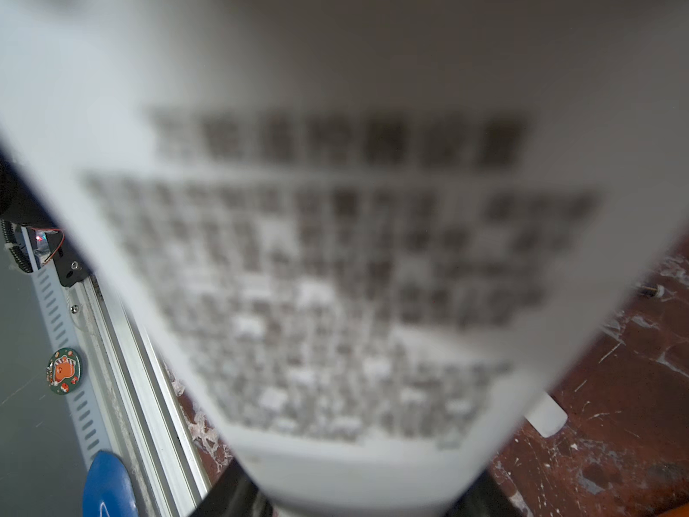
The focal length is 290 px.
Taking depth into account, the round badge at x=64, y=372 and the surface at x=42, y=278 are 0.13m apart.
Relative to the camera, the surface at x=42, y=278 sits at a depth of 0.39m.
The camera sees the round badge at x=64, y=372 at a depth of 0.35m.
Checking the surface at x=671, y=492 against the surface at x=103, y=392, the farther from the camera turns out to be the surface at x=103, y=392.
